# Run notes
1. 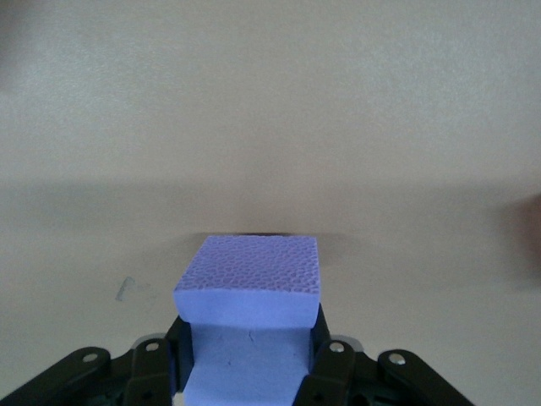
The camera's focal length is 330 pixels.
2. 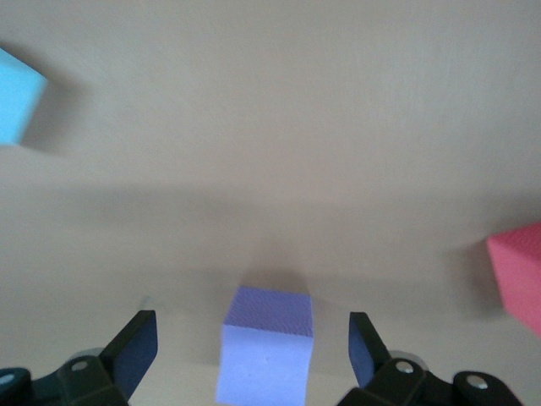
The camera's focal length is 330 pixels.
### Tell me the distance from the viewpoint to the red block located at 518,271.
~8.3 inches

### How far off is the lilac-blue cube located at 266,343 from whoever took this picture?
~7.9 inches

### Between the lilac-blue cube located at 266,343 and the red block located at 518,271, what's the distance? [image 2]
~6.6 inches

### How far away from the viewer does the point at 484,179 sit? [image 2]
~9.0 inches

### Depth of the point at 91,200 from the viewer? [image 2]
~10.2 inches

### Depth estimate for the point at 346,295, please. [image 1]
~8.6 inches

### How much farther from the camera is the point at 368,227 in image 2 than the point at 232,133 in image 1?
1.9 inches

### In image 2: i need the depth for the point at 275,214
~9.8 inches

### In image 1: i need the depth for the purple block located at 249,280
~5.2 inches

